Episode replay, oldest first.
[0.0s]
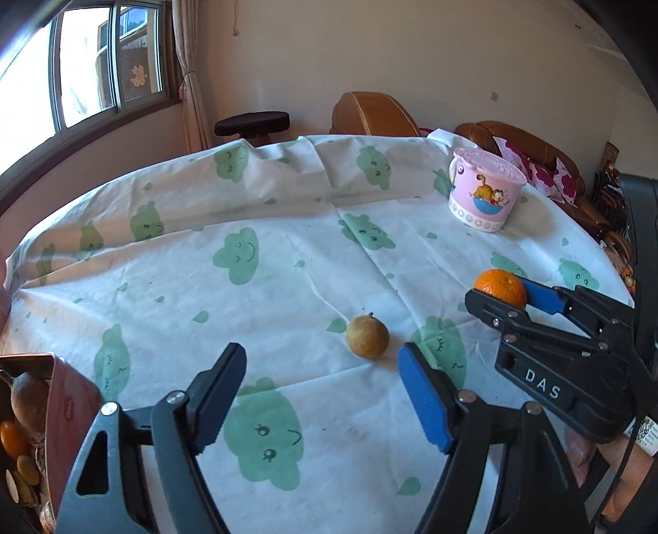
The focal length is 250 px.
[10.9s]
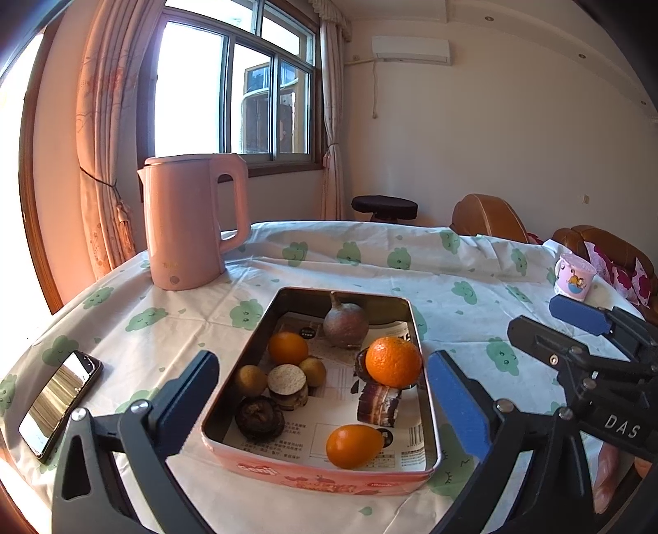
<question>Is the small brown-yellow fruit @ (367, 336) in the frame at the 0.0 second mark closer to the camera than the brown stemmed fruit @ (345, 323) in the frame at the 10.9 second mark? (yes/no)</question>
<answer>yes</answer>
